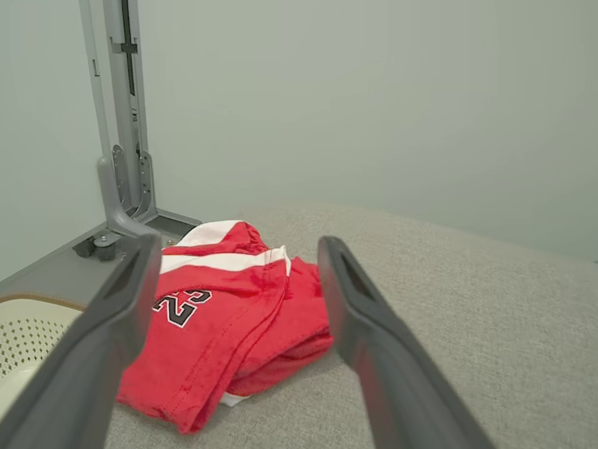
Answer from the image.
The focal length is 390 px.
How far off is the surface at (536, 414) from whoever took this picture? Roughly is fine. Answer in a sentence.
Its depth is about 11 inches.
What is the distance between the camera and the surface at (417, 65)? Roughly is fine. Tell me briefly.
About 28 inches.
What depth does the camera see the surface at (435, 97) at? Roughly is fine. Answer in a sentence.
It's roughly 28 inches from the lens.
farther from camera: the surface at (349, 331) or the surface at (203, 81)? Tell me briefly.
Looks like the surface at (203, 81).
Distance of the surface at (183, 13) from the lens? Roughly is fine. Tell me briefly.
Approximately 31 inches.
Camera distance of the surface at (509, 444)? Roughly is fine. Answer in a sentence.
It's 10 inches away.
